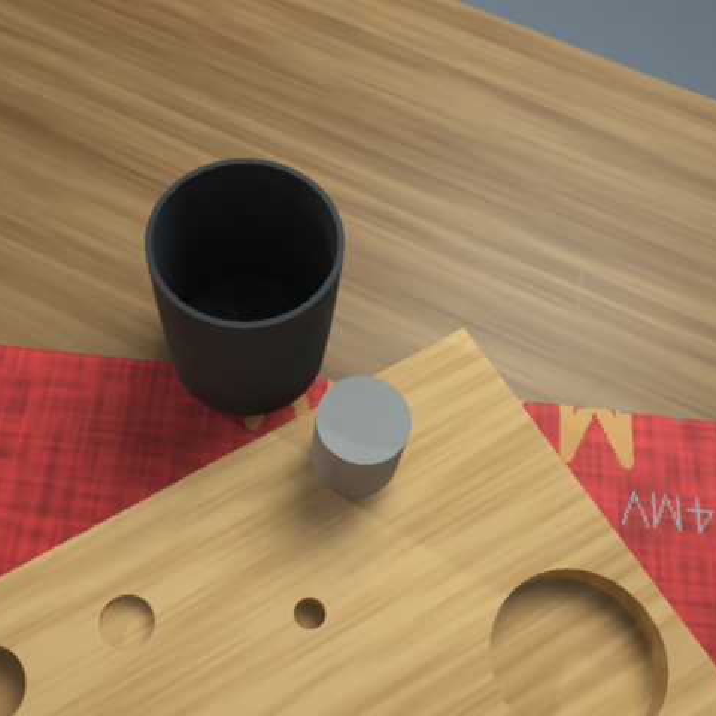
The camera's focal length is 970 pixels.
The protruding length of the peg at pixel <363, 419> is 1.1 in.
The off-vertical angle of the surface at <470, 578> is 90°.
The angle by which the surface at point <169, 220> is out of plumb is 0°.
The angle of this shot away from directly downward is 26°.
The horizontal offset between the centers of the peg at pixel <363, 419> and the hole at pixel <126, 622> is 3.0 in.
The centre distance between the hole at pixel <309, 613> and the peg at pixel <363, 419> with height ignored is 1.8 in.
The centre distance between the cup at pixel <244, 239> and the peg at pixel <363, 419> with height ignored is 2.0 in.
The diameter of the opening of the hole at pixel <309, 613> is 0.3 in.
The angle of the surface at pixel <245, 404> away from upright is 3°.
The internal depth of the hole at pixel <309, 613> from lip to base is 0.3 in.
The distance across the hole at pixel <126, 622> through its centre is 0.6 in.
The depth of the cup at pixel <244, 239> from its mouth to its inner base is 2.3 in.
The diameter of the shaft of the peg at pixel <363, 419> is 1.0 in.
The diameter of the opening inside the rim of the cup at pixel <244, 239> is 1.9 in.
